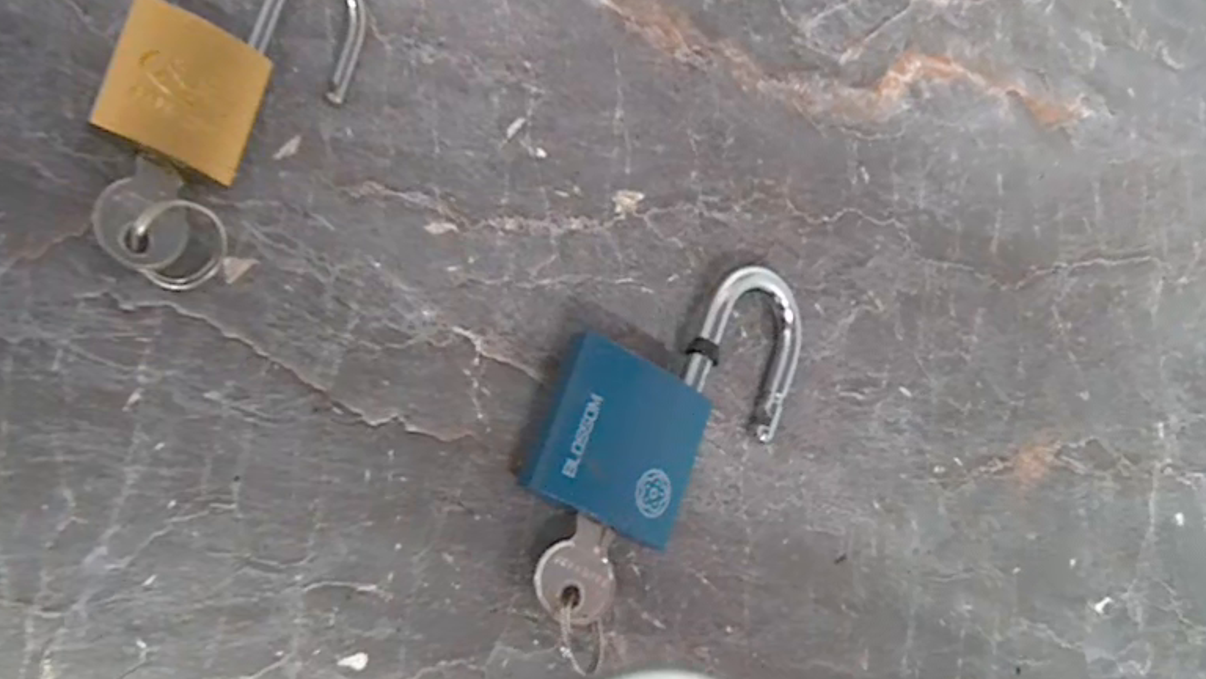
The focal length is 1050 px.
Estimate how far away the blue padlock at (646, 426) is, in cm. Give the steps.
Physical span ≈ 3.7 cm
Edge pixels: (570, 352), (691, 469)
Span in the image = √((691 − 570)² + (469 − 352)²) = 168 px
Depth = focal length × physical span ÷ span in the image = 1050 × 3.7 ÷ 168 = 23.1 cm
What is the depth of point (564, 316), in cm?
23.8
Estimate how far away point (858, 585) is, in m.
0.28
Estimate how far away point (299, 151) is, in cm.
20.7
